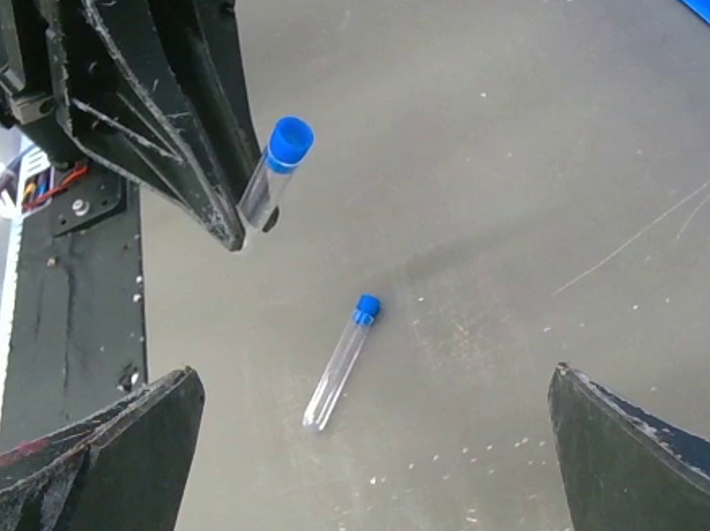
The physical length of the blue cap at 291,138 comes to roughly 19 millimetres.
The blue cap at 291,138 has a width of 12 millimetres.
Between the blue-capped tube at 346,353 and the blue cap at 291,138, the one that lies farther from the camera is the blue-capped tube.
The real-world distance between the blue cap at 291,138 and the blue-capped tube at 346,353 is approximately 200 millimetres.
